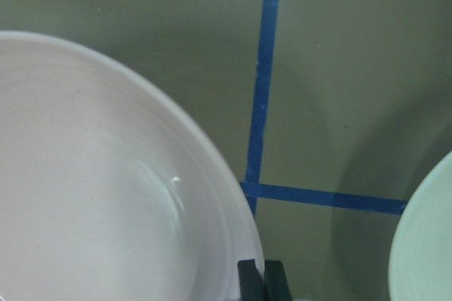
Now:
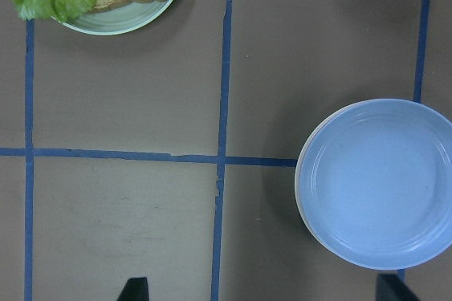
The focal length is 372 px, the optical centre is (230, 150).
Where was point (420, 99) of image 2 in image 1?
out of view
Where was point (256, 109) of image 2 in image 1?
[323, 100]
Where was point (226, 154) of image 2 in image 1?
[261, 181]
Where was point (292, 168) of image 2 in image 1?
[388, 216]
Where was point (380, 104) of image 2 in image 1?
out of view
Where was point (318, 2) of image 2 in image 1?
out of view
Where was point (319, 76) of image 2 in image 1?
out of view
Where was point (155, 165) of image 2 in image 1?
hidden
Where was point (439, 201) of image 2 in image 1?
out of view
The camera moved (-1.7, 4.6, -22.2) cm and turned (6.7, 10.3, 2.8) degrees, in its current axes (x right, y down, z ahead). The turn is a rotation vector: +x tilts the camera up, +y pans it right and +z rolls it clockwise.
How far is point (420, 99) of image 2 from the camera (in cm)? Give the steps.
Same point in image 1: out of view, so can't triangulate
Estimated depth ~ 47.2 cm
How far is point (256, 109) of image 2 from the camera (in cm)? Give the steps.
Same point in image 1: (323, 100)
Lens distortion: small
Corrected for the turn = (323, 100) rotated by (-6.7, -10.3, -2.8) degrees = (252, 142)
Parallax in y = 142 - 109 = 33 px
Pixels from centre = 142 - 150 = -8 px
Depth = (focal length * move down - pixels from centre * move ahead) / parallax = (372 * 4.6 - (-8) * (-22.2)) / 33 = (1711.2 - 177.6) / 33 = 1533.6 / 33 = 46.5 cm
